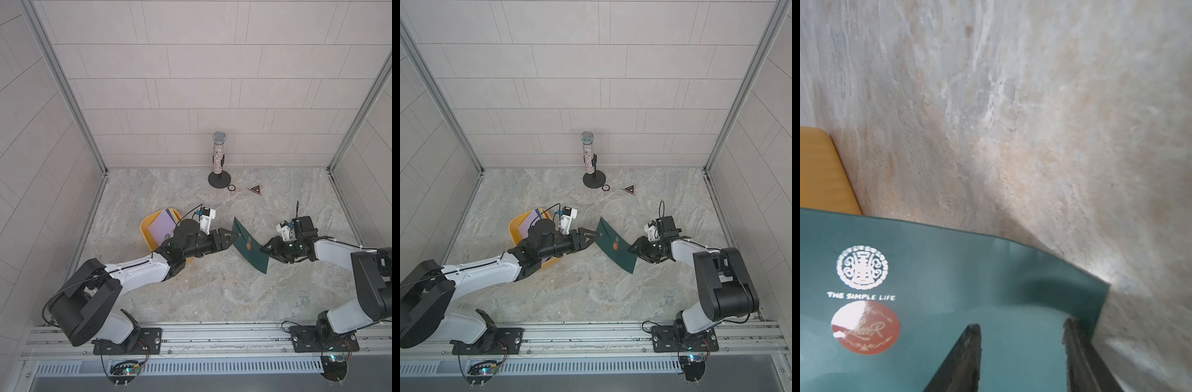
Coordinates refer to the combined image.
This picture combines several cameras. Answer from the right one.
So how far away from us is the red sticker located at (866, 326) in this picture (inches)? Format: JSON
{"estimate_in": 4.5}
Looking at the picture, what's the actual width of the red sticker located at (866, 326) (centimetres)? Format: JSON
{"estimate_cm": 3.4}
